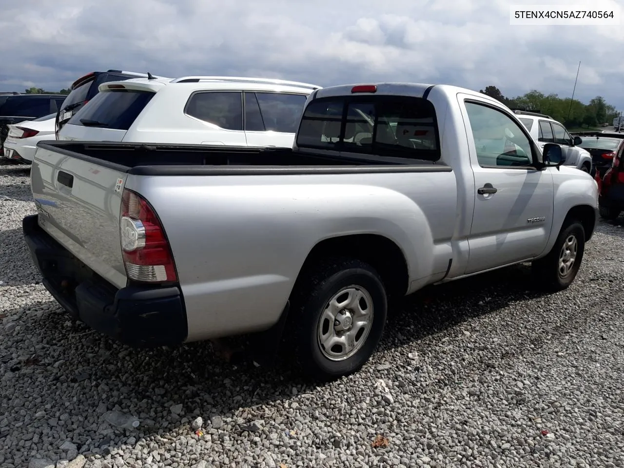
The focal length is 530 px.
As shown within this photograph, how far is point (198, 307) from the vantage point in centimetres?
252

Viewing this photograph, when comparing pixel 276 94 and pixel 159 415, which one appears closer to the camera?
pixel 159 415

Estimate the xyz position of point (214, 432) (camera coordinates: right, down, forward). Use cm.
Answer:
(-52, 105, 279)

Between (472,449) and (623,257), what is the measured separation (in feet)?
17.2

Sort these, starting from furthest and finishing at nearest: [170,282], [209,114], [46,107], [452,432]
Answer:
1. [46,107]
2. [209,114]
3. [452,432]
4. [170,282]

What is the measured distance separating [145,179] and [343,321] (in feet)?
4.88

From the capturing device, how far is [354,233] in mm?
3045

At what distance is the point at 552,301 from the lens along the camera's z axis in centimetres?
498

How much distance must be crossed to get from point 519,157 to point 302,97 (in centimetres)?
348

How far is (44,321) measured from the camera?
3912 mm

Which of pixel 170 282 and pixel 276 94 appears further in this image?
pixel 276 94

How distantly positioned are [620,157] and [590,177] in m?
4.89

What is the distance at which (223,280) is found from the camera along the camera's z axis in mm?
2566

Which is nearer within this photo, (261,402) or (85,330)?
(261,402)

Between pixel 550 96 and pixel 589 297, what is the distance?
188ft

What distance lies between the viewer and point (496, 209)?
402 cm

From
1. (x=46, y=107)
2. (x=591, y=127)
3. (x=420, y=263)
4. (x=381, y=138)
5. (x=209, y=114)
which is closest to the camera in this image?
(x=420, y=263)

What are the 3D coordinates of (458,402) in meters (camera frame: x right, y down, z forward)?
(0.88, 1.02, 3.18)

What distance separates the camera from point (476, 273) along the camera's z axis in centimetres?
411

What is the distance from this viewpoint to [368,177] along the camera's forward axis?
3121mm

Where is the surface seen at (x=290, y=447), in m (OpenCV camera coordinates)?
(-0.11, 1.10, 2.71)

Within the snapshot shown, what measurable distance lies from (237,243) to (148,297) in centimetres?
48

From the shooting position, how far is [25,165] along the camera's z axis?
42.8 feet
